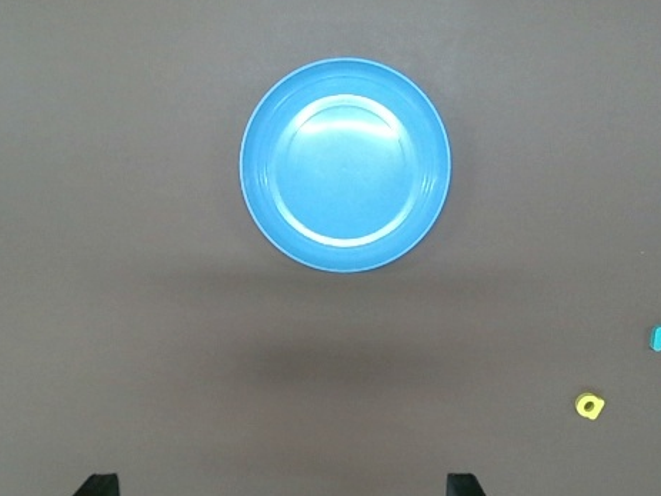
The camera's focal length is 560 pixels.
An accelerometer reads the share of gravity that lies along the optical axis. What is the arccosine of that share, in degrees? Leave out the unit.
9
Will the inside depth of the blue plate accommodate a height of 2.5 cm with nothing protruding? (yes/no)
No
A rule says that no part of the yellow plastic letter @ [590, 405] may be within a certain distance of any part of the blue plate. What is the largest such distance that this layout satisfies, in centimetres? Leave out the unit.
24.0
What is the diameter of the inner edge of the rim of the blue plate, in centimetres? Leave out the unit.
18.7
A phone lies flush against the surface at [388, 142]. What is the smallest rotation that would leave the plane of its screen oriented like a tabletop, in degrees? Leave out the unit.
2
